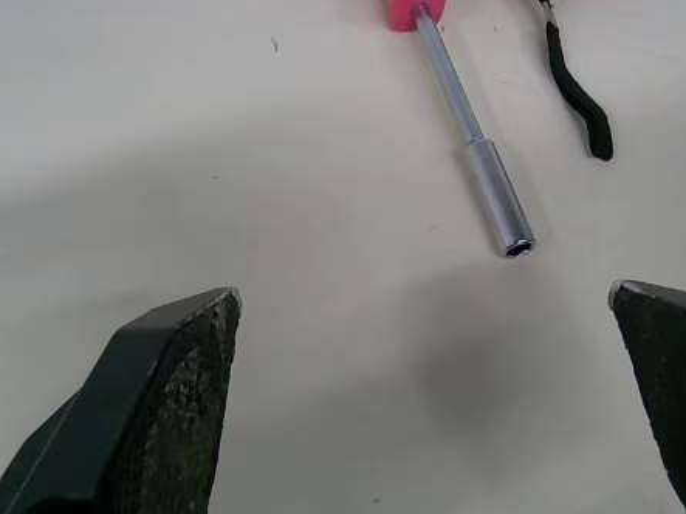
Comparing how far the spot at pixel (508, 143) and the spot at pixel (181, 406) are from the camera, the nearer is the spot at pixel (181, 406).
The estimated distance from the spot at pixel (65, 440) to the spot at pixel (233, 335) is 4.2 centimetres.
In this image, the depth of the spot at pixel (233, 335) is roughly 10.2 centimetres.
Between the spot at pixel (607, 90) and the spot at pixel (387, 401), the object deeper in the scene is the spot at pixel (607, 90).
The spot at pixel (65, 440) appears at a camera distance of 6.2 centimetres.
